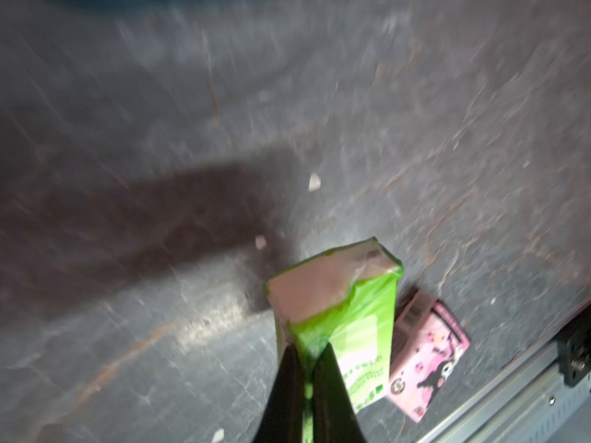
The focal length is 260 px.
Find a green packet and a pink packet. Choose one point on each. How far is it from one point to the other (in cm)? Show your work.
Green packet: at (332, 296), depth: about 8.8 cm
Pink packet: at (430, 339), depth: about 18.3 cm
Gap across the image: about 9.7 cm
Depth gap = 18.3 - 8.8 = 9.5 cm
Straight-line distance = sqrt(gap across the image^2 + depth gap^2) = sqrt(9.7^2 + 9.5^2) = 13.6 cm
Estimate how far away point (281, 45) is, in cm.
15.0
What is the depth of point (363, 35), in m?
0.169
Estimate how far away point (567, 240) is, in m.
0.290
